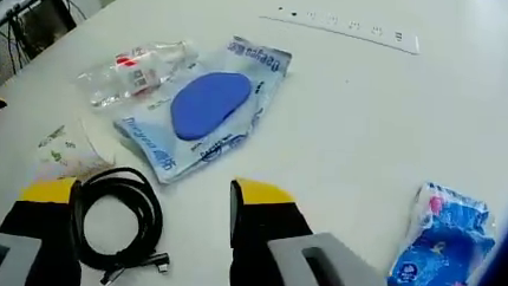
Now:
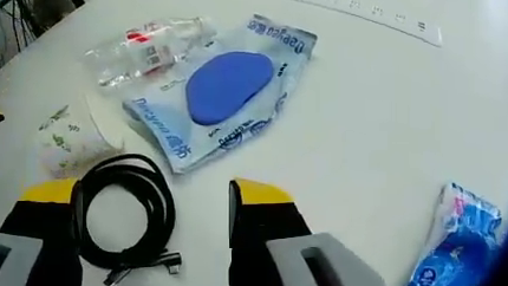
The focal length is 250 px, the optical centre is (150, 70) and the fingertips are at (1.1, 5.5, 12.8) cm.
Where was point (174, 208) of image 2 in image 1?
[161, 214]
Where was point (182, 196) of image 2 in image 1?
[168, 204]
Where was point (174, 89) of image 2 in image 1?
[160, 108]
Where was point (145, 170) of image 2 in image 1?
[135, 182]
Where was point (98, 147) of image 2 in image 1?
[92, 162]
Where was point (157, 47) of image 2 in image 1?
[144, 70]
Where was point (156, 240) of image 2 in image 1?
[146, 242]
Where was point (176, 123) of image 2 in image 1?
[162, 139]
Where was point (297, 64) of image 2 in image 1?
[272, 82]
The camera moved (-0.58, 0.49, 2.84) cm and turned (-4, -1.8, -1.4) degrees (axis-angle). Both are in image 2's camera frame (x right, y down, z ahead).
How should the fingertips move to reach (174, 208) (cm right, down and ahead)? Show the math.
Match in image 1: (161, 214)
Lens distortion: too large to triangulate
Depth by eye ≈ 18.1 cm
Right of the camera ≈ 1.9 cm
Down from the camera ≈ 11.3 cm
Offset = (right, down, depth) − fingertips = (1.9, 11.3, 18.1) − (1.1, 5.5, 12.8) = (0.8, 5.8, 5.3) cm
Between the fingers? no
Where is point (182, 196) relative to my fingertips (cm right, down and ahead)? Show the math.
Match in image 1: (168, 204)
Lens distortion: too large to triangulate
Depth by eye ≈ 19.5 cm
Right of the camera ≈ 2.7 cm
Down from the camera ≈ 10.9 cm
Offset = (right, down, depth) − fingertips = (2.7, 10.9, 19.5) − (1.1, 5.5, 12.8) = (1.6, 5.4, 6.7) cm
Between the fingers? no
